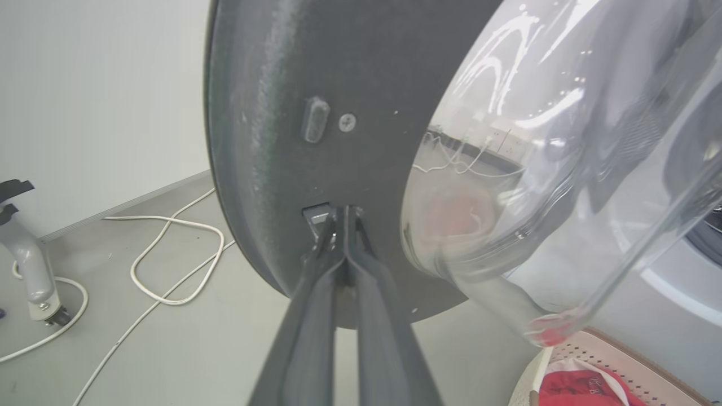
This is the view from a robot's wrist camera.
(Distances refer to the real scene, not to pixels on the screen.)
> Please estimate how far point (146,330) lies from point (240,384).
9.2 in
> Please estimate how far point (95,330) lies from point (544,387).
33.8 in
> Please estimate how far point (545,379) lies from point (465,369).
5.4 in
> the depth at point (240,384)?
19.1 in
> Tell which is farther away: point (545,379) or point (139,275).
point (139,275)
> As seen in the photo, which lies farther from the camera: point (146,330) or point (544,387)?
point (146,330)
